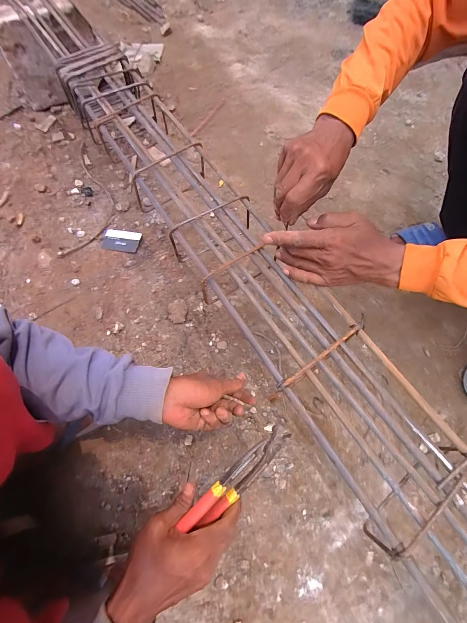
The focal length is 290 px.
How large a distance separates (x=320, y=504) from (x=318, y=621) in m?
0.146

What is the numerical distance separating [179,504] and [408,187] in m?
0.864

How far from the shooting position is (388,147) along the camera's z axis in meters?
0.839

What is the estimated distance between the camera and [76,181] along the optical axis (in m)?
0.790

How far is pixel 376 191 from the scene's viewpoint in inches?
30.10

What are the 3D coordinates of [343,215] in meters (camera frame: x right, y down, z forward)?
(0.140, -0.122, 0.372)

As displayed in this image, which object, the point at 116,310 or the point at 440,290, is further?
the point at 116,310

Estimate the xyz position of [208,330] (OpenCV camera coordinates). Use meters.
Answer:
(-0.052, 0.040, 0.609)

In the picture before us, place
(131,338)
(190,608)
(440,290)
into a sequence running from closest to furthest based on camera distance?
1. (440,290)
2. (190,608)
3. (131,338)

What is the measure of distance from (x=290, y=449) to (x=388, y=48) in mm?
605

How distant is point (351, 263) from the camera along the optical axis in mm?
376

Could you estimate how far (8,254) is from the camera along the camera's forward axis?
0.691 meters

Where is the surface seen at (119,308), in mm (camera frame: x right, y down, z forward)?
(-245, -5, 629)

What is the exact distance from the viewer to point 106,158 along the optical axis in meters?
0.818

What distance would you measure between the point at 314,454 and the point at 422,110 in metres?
1.035

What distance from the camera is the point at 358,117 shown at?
38.3 centimetres

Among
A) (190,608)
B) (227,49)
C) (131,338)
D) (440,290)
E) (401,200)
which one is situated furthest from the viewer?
(227,49)

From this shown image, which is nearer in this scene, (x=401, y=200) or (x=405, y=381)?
(x=405, y=381)

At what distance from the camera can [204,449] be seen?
20.37 inches

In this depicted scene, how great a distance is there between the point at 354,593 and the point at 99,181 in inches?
39.66

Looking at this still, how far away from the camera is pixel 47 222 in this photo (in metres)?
0.742

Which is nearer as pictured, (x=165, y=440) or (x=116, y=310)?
(x=165, y=440)

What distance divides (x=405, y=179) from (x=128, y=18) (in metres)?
1.298
